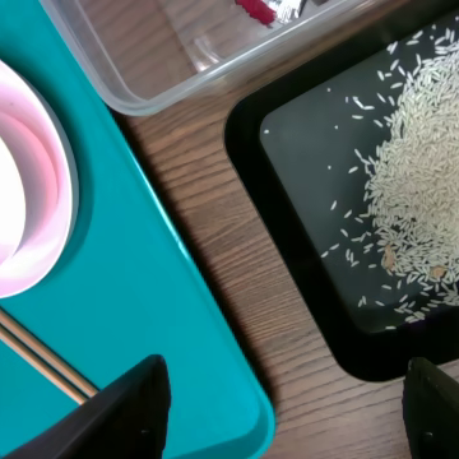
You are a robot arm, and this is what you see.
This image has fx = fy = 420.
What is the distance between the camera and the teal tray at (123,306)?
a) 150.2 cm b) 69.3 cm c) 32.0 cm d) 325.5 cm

c

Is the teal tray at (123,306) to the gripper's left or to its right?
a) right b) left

b

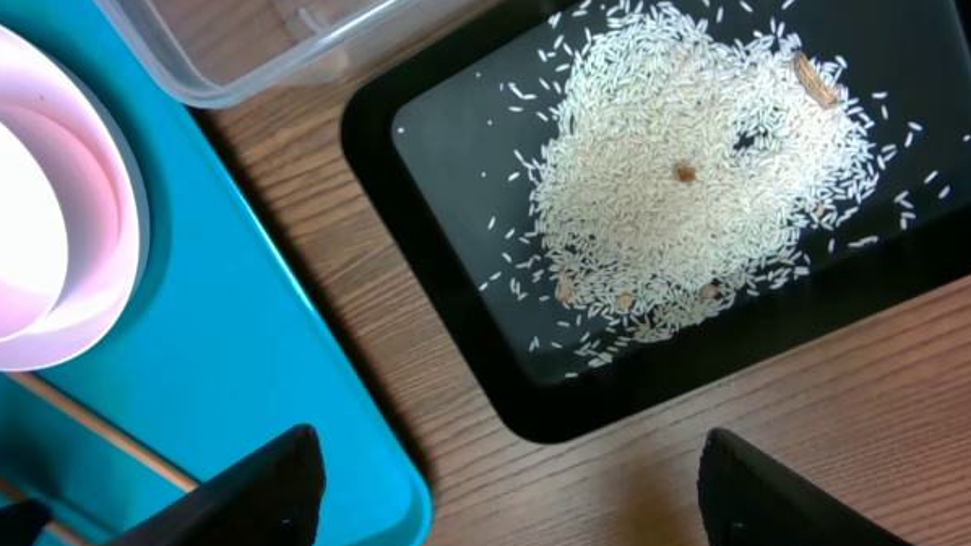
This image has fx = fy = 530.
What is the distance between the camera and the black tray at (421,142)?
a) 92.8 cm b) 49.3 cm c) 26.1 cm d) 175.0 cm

c

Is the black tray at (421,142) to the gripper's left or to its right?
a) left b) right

a

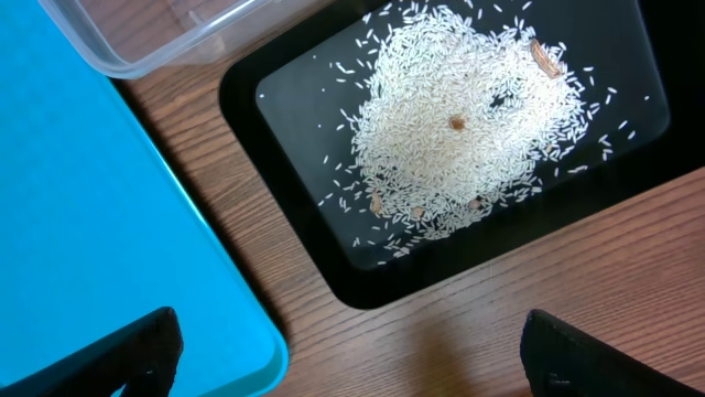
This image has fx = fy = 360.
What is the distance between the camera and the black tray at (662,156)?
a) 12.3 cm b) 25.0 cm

b

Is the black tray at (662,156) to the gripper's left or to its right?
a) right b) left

a

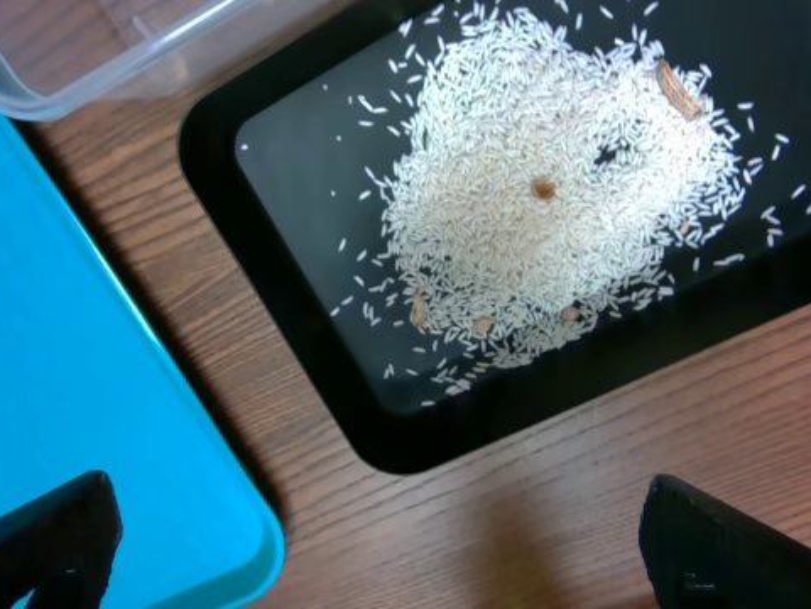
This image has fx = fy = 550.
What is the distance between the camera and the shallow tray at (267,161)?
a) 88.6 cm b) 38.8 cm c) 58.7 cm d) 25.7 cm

d

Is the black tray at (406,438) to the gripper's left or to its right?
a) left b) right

b

